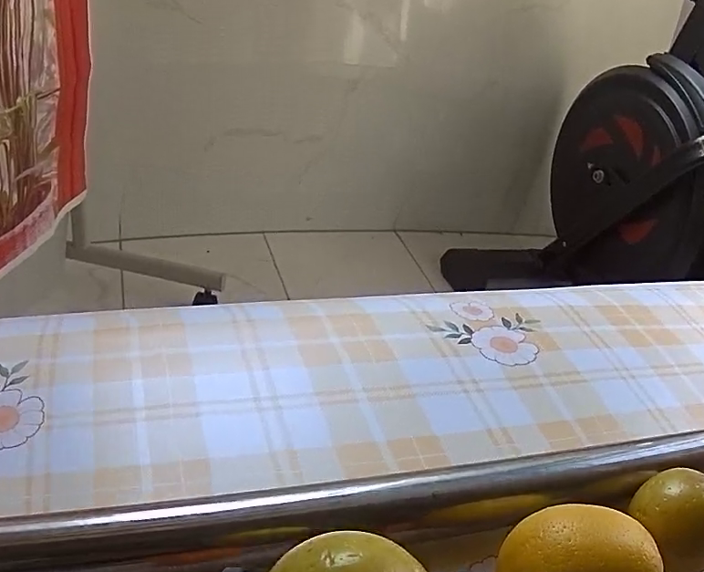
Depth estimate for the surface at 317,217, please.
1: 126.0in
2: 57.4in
2

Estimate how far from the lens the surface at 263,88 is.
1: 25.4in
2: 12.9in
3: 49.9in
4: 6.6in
3

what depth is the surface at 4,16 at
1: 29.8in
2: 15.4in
1

